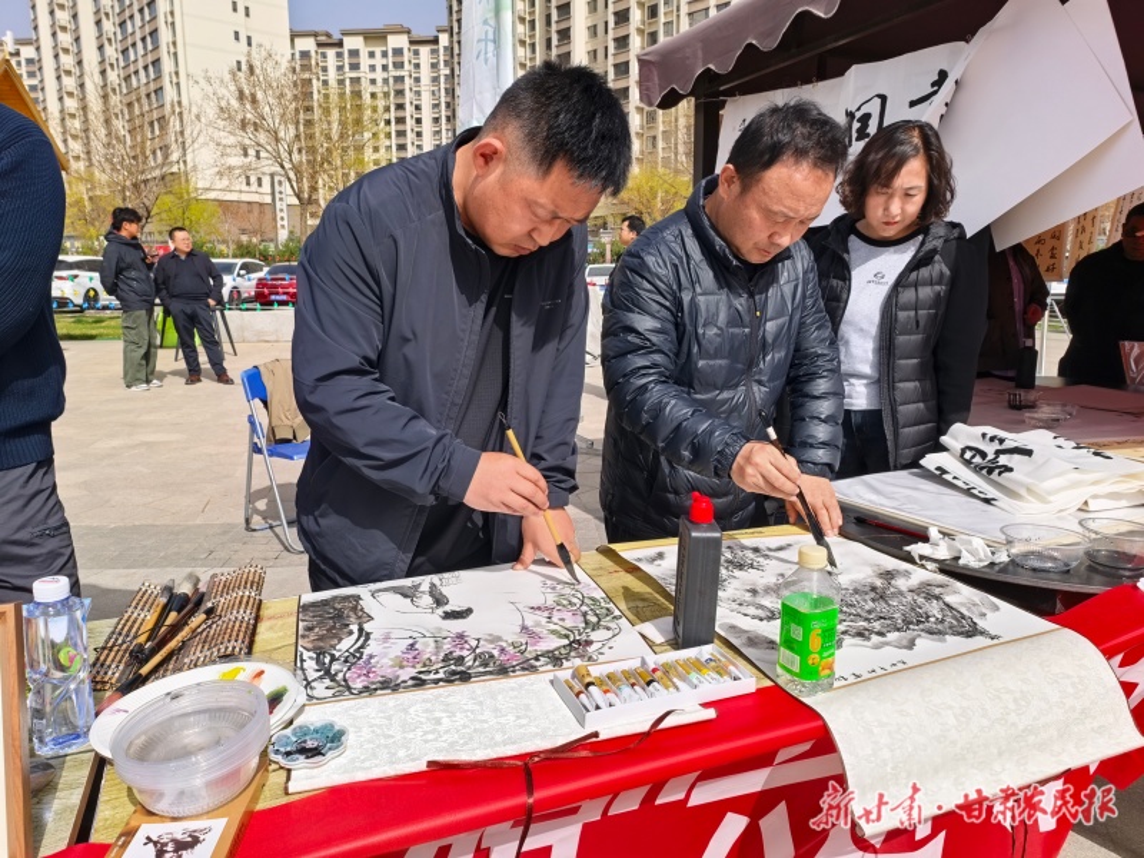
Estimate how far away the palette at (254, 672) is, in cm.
82.0
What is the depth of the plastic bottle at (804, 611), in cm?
89.0
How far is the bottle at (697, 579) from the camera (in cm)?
99.8
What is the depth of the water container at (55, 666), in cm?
78.8
